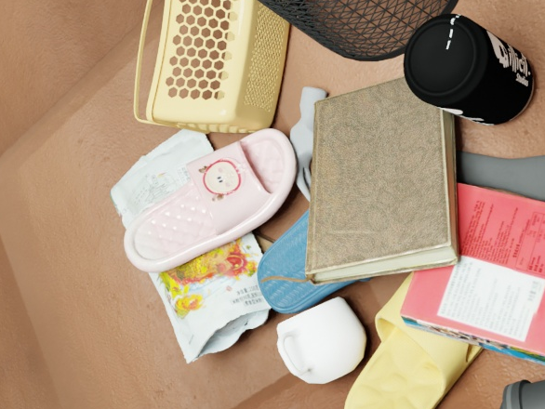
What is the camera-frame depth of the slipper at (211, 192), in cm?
94.2
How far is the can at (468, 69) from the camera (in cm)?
79.0
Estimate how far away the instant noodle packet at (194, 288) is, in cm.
99.0
